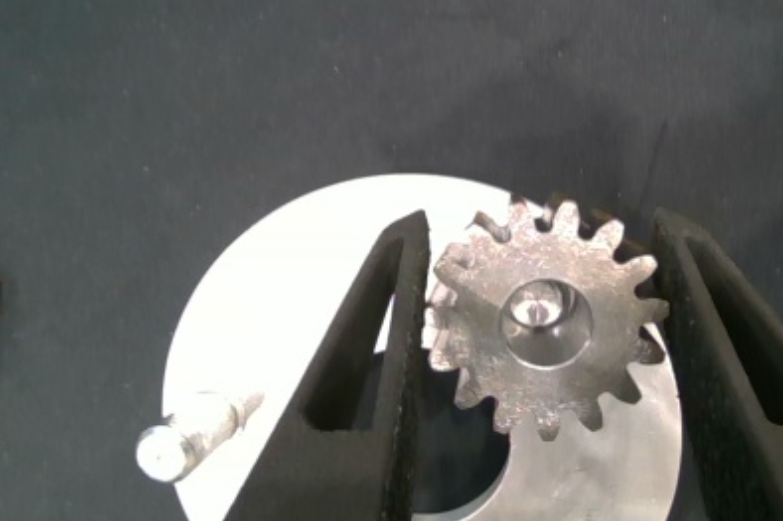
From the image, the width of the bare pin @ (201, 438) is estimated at 1.4 cm.
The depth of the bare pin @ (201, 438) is 15.9 cm.
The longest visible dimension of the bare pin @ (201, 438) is 3.0 cm.
